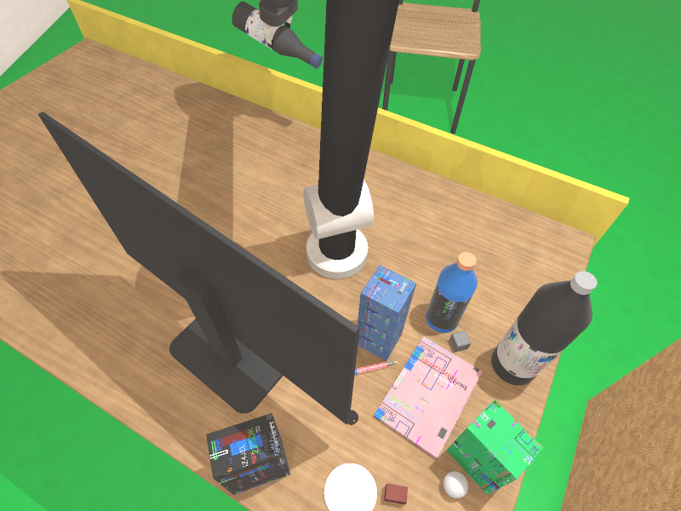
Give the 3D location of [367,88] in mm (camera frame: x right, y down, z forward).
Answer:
(34, -211, 578)

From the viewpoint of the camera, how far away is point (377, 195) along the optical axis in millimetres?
1146

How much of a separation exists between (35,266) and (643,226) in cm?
236.1

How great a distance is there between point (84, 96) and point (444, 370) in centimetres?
127.8

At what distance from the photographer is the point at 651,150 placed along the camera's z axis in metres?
2.412

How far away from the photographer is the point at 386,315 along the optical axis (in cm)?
75.6

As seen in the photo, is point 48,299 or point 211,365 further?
point 48,299

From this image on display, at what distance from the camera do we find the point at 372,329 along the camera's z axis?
0.823 meters

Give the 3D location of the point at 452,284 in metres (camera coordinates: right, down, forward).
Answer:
(0.197, 0.050, 0.803)

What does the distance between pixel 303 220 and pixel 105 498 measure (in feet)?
3.707

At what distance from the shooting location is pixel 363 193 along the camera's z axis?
2.843ft

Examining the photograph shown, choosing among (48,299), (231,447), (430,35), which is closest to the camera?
(231,447)

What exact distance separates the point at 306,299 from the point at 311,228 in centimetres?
46.3

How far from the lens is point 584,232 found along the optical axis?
1088 mm

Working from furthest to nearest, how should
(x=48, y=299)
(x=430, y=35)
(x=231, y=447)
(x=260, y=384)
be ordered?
(x=430, y=35) → (x=48, y=299) → (x=260, y=384) → (x=231, y=447)

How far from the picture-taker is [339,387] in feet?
2.009

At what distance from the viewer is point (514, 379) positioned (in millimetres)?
852

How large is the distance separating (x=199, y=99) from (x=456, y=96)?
5.764 feet

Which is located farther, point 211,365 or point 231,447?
point 211,365

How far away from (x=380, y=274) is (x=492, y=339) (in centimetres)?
31.8

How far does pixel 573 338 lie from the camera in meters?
0.704

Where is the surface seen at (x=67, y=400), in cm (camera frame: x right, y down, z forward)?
(-96.8, 51.5, 161.7)

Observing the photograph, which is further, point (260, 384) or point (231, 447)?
point (260, 384)
